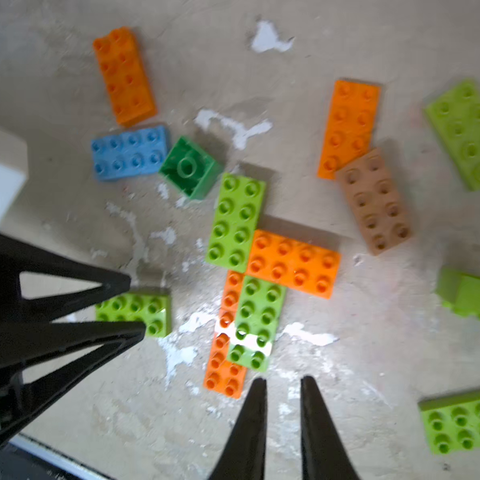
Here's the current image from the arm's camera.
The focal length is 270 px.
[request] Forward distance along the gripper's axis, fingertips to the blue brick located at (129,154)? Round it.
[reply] About 16 cm.
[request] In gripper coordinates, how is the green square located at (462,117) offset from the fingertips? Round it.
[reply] Right: 12 cm, up: 8 cm, forward: 13 cm.
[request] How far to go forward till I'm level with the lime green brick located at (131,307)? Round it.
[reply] About 11 cm.
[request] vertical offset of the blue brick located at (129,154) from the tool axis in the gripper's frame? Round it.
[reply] Up: 5 cm.
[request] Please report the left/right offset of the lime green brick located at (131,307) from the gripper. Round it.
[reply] Left: 12 cm.
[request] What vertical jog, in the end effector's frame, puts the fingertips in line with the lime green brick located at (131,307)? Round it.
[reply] Down: 6 cm.
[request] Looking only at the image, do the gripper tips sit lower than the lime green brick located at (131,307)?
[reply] Yes.
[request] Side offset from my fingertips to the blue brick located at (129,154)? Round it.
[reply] Left: 12 cm.
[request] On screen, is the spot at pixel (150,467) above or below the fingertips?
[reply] Below.
